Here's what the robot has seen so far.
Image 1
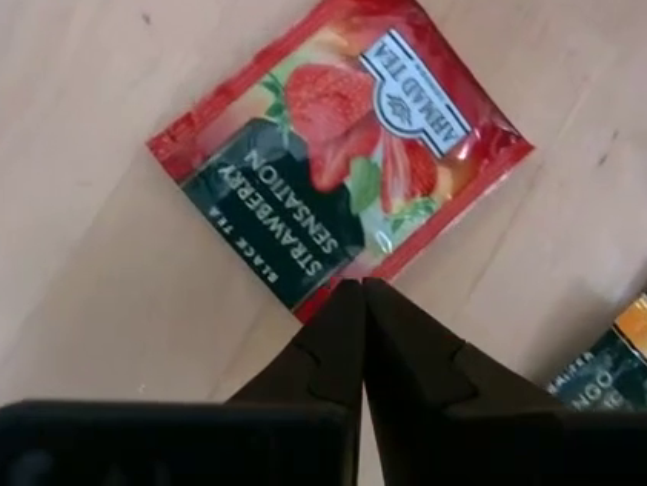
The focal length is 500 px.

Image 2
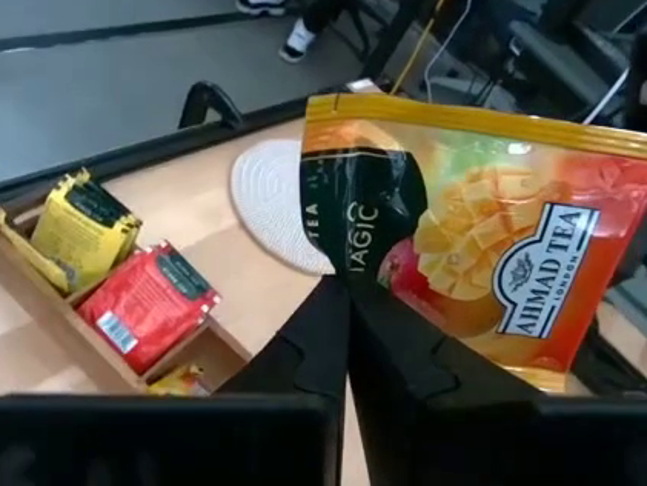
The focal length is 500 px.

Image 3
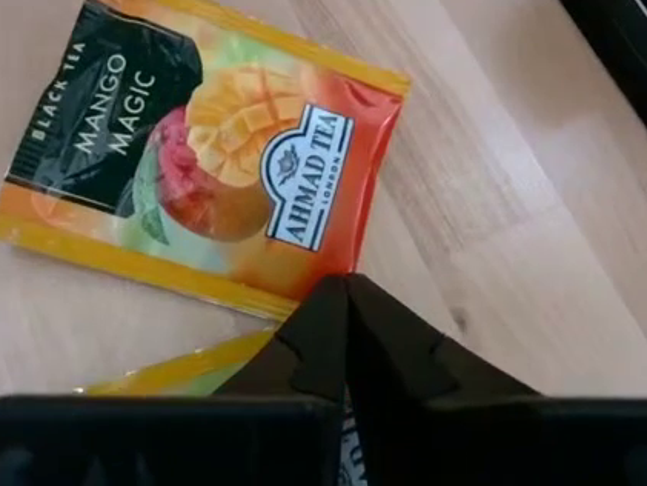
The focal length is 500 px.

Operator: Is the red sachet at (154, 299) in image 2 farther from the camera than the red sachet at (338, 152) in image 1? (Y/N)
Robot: Y
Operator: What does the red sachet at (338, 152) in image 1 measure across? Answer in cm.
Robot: 7.2 cm
